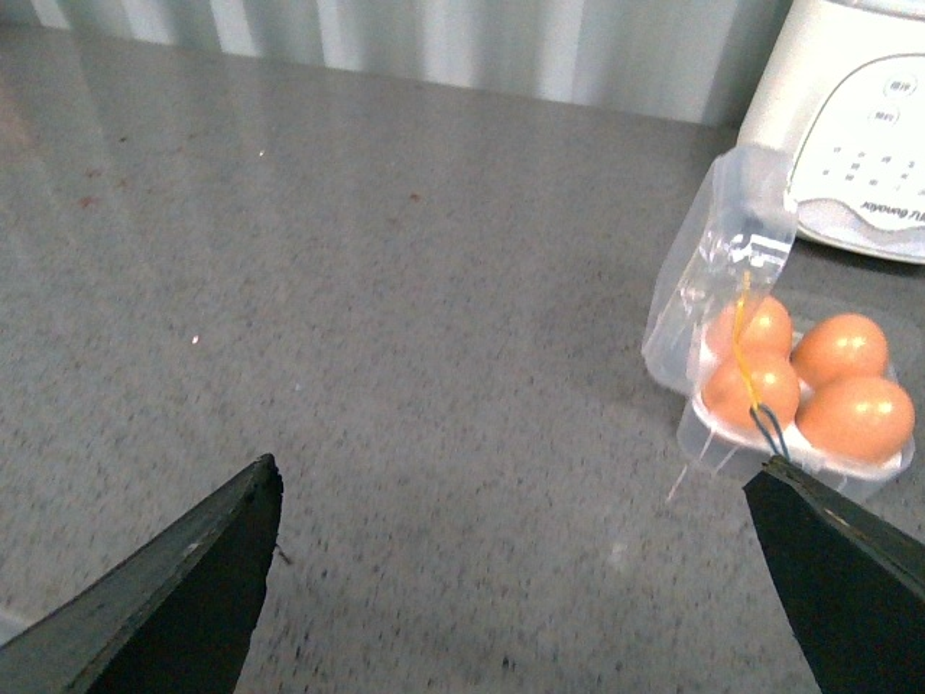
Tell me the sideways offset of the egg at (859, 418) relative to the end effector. 16.7 cm to the right
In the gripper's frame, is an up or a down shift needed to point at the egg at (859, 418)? down
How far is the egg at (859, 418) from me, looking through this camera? 25.3 cm
